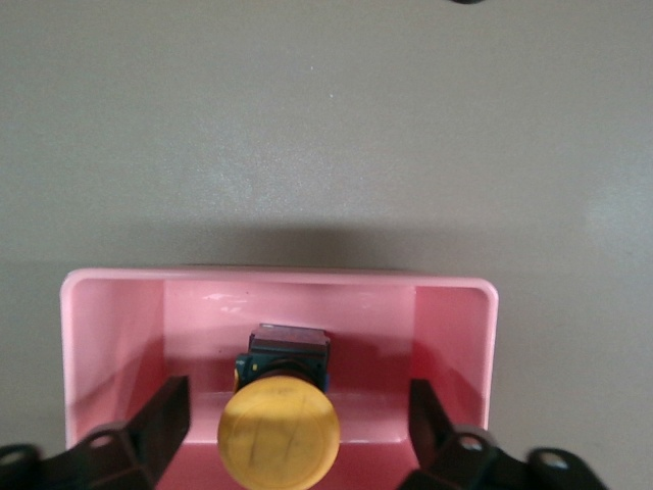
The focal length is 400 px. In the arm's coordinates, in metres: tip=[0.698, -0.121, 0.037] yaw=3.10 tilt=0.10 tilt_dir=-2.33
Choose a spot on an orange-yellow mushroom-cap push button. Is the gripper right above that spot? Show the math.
Orange-yellow mushroom-cap push button: at (278, 440)
Spot straight below the gripper: (303, 390)
Gap right in the picture ≈ -0.008 m
Gap up in the picture ≈ 0.002 m
Picture right, in the arm's axes = (cos(yaw), sin(yaw)) = (cos(3.10), sin(3.10)) = (-0.999, 0.042)
Picture up, in the arm's axes = (-sin(yaw), cos(yaw)) = (-0.042, -0.999)
Move = gap right · picture right + gap up · picture up = -0.008 · (-0.999, 0.042) + 0.002 · (-0.042, -0.999) = (0.008, -0.002) m
New position = tip + move = (0.698, -0.121) + (0.008, -0.002) = (0.706, -0.123) m
Distance to move = √(0.008² + (-0.002)²) = 0.008 m
Lined up (within 0.02 m)? 0.008 < 0.02, so yes
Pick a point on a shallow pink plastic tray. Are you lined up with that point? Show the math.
Shallow pink plastic tray: at (449, 327)
Spot straight below the gripper: (303, 390)
Gap right in the picture ≈ 0.062 m
Gap up in the picture ≈ 0.025 m
Picture right, in the arm's axes = (cos(yaw), sin(yaw)) = (cos(3.10), sin(3.10)) = (-0.999, 0.042)
Picture up, in the arm's axes = (-sin(yaw), cos(yaw)) = (-0.042, -0.999)
Move = gap right · picture right + gap up · picture up = 0.062 · (-0.999, 0.042) + 0.025 · (-0.042, -0.999) = (-0.063, -0.022) m
New position = tip + move = (0.698, -0.121) + (-0.063, -0.022) = (0.635, -0.143) m
Distance to move = √((-0.063)² + (-0.022)²) = 0.067 m
Lined up (within 0.02 m)? 0.067 ≥ 0.02, so no
